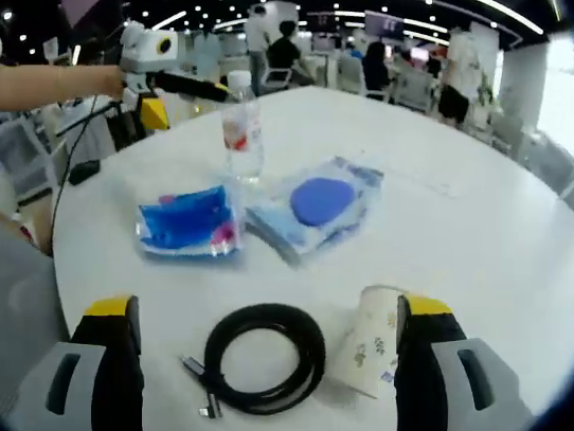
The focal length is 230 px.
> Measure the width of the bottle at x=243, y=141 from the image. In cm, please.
That'd be about 5.3 centimeters.
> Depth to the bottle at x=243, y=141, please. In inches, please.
Around 12.7 inches.
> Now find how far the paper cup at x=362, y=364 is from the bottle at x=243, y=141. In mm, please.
Looks like 306 millimeters.
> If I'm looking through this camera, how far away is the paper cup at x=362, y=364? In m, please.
Maybe 0.109 meters.
